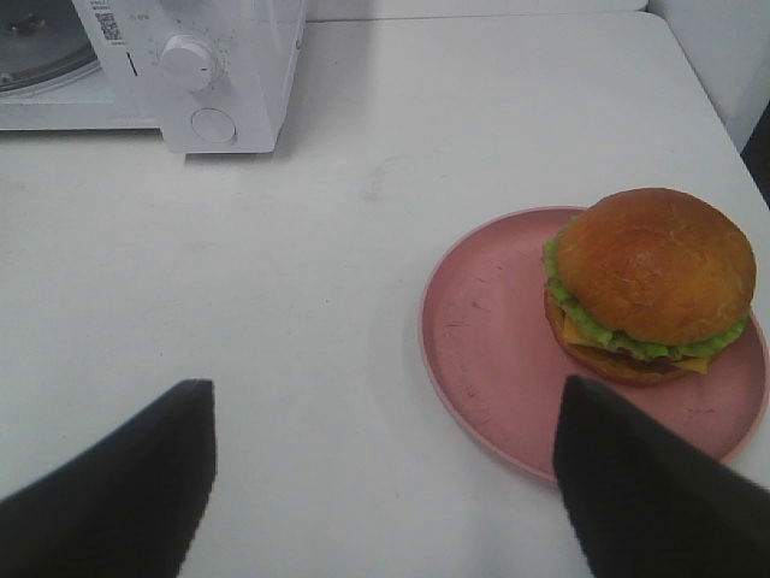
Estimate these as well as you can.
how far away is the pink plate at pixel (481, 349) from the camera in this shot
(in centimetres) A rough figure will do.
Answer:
It's about 40 cm away.
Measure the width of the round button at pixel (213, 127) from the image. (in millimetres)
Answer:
Something like 36 mm.
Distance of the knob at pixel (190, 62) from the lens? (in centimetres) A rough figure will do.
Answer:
Roughly 43 cm.
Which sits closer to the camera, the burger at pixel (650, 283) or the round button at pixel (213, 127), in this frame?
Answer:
The closer one is the burger.
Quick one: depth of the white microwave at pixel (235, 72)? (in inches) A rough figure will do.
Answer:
Somewhere near 18 in.
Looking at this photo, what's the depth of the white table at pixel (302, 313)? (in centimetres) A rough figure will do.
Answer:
It's about 43 cm away.
